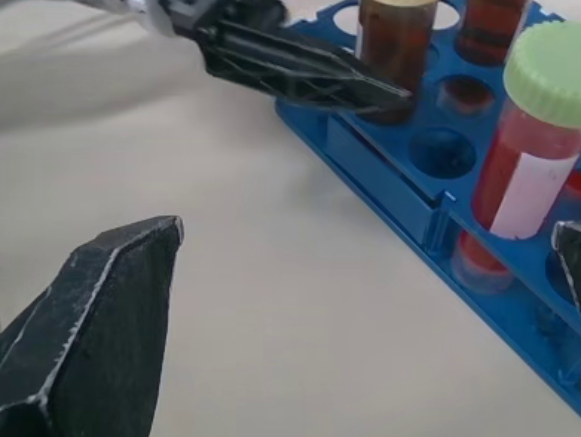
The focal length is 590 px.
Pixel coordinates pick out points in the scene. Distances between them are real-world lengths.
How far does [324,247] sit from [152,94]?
0.128 metres

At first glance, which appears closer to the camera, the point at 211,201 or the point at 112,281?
the point at 112,281

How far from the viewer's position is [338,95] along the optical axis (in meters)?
0.215

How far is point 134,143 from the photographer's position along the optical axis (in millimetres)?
292

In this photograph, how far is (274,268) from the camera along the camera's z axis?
255 millimetres

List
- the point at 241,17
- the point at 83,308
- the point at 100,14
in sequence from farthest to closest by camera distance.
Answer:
the point at 100,14 → the point at 241,17 → the point at 83,308

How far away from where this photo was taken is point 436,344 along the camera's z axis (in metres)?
0.237

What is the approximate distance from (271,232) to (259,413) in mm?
78

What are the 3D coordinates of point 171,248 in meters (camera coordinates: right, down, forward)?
(-0.018, 0.005, 0.092)

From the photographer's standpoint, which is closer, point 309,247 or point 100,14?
point 309,247

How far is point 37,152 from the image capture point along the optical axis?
29.0 cm

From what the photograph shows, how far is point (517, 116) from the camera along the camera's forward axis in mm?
172

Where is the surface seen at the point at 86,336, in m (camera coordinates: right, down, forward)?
(-0.022, 0.013, 0.067)

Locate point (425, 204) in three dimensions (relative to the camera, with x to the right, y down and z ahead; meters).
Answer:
(0.055, -0.006, 0.237)

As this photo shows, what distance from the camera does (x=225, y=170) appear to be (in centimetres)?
28.3

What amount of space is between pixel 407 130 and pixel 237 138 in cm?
9.1

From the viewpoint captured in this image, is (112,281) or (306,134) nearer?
(112,281)

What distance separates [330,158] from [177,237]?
0.640ft

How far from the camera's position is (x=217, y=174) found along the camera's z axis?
28.2 cm

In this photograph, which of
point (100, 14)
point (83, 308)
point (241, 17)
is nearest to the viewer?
point (83, 308)

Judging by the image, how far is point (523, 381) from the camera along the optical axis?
0.749ft

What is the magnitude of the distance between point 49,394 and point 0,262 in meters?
0.220
